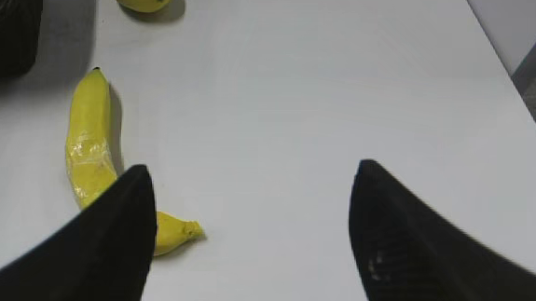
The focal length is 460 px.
Determine how far the end effector tips are from the banana seen at [91, 144]. A rough figure will do.
27 cm
